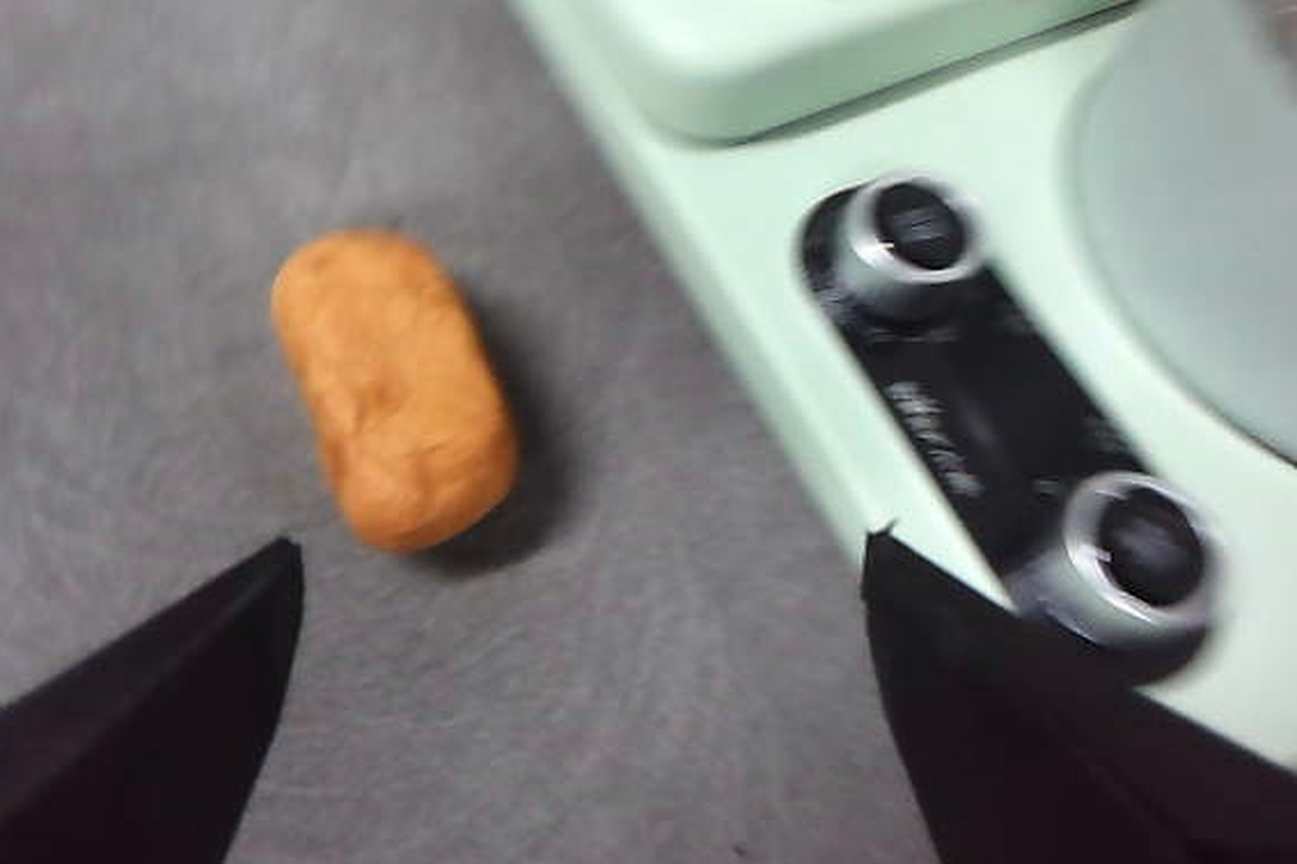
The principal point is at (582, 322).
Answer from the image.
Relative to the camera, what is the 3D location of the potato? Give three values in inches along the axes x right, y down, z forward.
(-2.1, 0.1, 10.4)

